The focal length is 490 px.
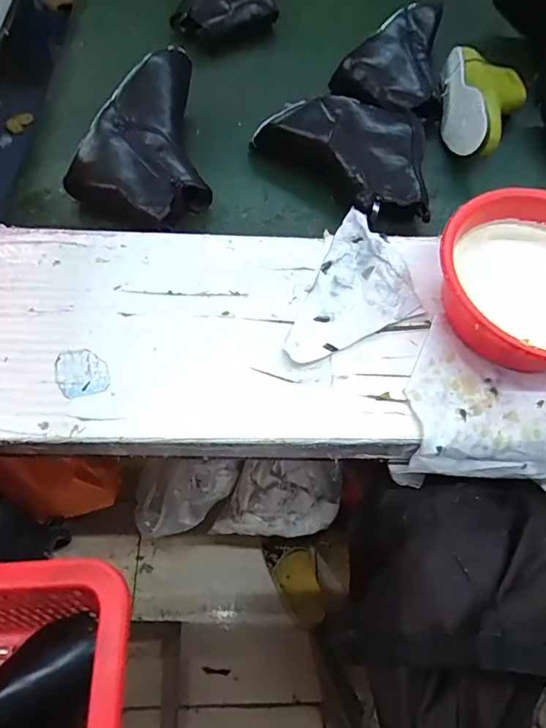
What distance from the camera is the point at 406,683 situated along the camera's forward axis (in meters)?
0.406

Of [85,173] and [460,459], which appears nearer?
[460,459]

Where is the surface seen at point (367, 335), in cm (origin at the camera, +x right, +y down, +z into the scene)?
(9.5, -2.8, 49.0)

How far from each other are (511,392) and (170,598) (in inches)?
34.45

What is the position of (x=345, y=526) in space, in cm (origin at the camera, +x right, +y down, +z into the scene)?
(16.1, 35.9, 107.2)

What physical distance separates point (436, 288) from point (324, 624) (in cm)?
81.2

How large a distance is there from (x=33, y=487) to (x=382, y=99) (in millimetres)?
792

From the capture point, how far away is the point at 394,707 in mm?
415

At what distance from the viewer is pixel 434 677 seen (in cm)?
39.0

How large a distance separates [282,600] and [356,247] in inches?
32.05

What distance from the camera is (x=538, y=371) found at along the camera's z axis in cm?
47.5

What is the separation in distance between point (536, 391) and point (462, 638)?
0.765 ft

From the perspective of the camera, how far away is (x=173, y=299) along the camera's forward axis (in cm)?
49.2

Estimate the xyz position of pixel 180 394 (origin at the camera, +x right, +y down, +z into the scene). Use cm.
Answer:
(-8.6, 2.8, 45.4)

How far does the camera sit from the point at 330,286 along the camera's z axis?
506 mm

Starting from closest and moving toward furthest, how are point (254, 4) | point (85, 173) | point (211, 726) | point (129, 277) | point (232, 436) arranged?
1. point (232, 436)
2. point (129, 277)
3. point (85, 173)
4. point (254, 4)
5. point (211, 726)

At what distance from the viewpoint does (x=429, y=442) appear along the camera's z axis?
0.442 meters

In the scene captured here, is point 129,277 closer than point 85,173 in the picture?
Yes

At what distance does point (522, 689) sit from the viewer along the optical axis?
0.348m

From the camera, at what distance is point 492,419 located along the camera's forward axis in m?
0.452

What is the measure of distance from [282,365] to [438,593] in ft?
0.819

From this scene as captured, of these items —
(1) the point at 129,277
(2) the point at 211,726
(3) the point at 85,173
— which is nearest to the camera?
(1) the point at 129,277

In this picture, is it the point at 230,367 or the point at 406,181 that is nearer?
the point at 230,367
